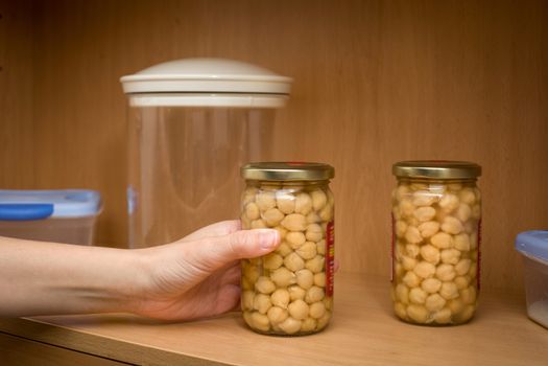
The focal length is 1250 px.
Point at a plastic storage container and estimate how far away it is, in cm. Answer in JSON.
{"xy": [194, 142], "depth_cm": 126.6}
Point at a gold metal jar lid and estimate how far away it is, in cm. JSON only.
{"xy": [287, 172], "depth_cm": 98.8}
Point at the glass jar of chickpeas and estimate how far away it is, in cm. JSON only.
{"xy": [298, 254], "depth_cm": 99.8}
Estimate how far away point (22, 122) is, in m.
1.531
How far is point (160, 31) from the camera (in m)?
1.413
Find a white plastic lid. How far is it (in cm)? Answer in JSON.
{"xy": [206, 84], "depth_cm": 115.9}
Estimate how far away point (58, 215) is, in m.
1.251
